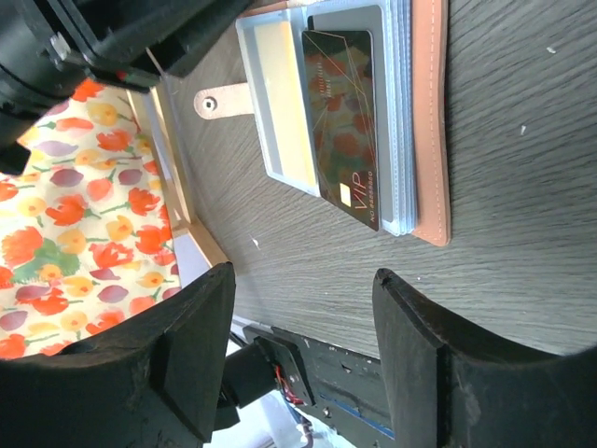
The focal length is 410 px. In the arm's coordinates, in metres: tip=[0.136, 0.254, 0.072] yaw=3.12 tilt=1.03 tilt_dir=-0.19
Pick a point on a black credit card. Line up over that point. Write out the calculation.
Black credit card: at (339, 50)
Going straight down, the gripper lands at: (413, 226)
Offset right in the image ≈ -0.054 m
Offset up in the image ≈ 0.058 m
Image right, in the arm's axes = (cos(yaw), sin(yaw)) = (cos(3.12), sin(3.12)) = (-1.000, 0.022)
Image up, in the arm's axes = (-sin(yaw), cos(yaw)) = (-0.022, -1.000)
Move = offset right × image right + offset up × image up = -0.054 × (-1.000, 0.022) + 0.058 × (-0.022, -1.000) = (0.053, -0.059) m
New position = tip + move = (0.136, 0.254) + (0.053, -0.059) = (0.189, 0.195) m
Length of the move = √(0.053² + (-0.059)²) = 0.079 m
Lined up before the move (within 0.02 m)? 0.079 ≥ 0.02, so no
